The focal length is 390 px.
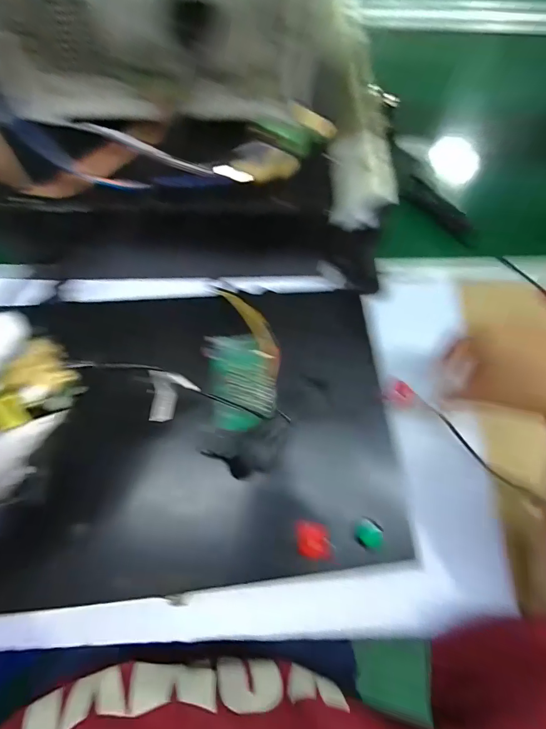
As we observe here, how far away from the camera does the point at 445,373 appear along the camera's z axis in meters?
0.351

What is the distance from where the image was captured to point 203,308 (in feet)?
1.506

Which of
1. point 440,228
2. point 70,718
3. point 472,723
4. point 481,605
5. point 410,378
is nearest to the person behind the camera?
point 70,718

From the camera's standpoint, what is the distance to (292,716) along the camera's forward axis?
0.797 feet

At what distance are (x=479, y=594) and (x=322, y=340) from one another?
0.243 meters

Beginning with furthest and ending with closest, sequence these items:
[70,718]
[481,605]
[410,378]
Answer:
[410,378] > [481,605] > [70,718]

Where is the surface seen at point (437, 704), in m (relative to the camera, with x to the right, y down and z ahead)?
(0.120, 0.248, 0.286)

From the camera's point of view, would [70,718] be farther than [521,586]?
No

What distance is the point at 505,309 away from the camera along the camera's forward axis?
370mm

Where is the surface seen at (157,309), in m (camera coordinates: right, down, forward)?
(-0.133, -0.064, 0.449)

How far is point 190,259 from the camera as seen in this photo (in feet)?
1.267

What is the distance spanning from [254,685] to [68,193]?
0.382 meters

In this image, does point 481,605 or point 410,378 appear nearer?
point 481,605

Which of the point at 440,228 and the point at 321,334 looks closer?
the point at 321,334

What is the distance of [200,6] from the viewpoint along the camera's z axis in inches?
10.35

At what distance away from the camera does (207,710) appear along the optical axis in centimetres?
24.7

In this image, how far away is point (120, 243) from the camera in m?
0.355

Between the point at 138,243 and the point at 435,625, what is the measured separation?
1.316 ft

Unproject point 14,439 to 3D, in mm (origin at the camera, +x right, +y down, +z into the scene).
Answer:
(-122, 36, 184)

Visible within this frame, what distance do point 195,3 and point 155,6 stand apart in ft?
0.089

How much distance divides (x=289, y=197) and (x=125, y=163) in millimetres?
142

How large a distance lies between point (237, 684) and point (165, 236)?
356 mm

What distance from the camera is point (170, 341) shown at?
469 mm
